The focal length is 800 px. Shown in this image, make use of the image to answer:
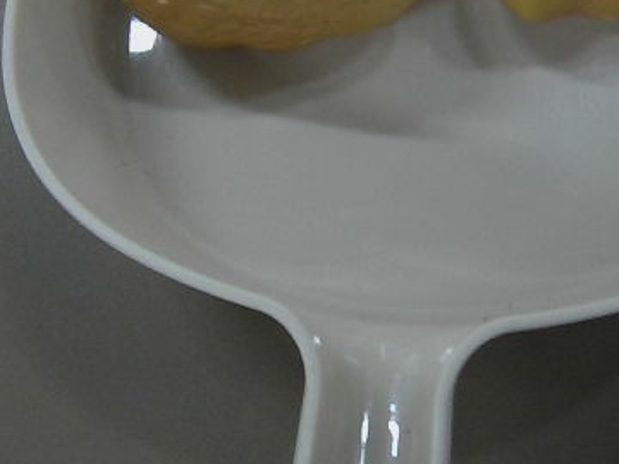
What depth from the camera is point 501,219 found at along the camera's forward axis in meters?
0.230

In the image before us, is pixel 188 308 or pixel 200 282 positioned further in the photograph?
pixel 188 308

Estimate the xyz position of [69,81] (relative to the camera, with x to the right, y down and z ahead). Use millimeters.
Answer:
(-69, -44, 237)

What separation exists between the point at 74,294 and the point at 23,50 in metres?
0.072

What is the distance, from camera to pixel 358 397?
17.2 cm

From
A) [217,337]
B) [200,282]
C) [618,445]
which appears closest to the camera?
[200,282]

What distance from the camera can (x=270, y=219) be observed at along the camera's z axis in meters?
0.240

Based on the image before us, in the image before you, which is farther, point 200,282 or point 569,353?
point 569,353

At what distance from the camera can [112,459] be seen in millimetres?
230

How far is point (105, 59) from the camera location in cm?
25.4

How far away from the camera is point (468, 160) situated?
0.236 metres

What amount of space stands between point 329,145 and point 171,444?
9.8 cm

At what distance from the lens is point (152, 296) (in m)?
0.240

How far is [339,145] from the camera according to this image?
243mm

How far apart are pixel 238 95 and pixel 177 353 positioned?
0.081 m

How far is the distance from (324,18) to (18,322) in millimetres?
126

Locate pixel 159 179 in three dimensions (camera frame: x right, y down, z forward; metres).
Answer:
(-0.045, -0.016, 0.246)

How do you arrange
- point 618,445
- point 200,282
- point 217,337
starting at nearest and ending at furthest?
point 200,282, point 618,445, point 217,337

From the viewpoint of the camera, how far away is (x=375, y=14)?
0.226 metres

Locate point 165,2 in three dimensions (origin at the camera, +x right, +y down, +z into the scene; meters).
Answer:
(-0.039, -0.062, 0.220)

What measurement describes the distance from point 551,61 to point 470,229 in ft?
0.194

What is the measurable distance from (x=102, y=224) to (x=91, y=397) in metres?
0.073

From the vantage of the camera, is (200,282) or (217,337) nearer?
(200,282)
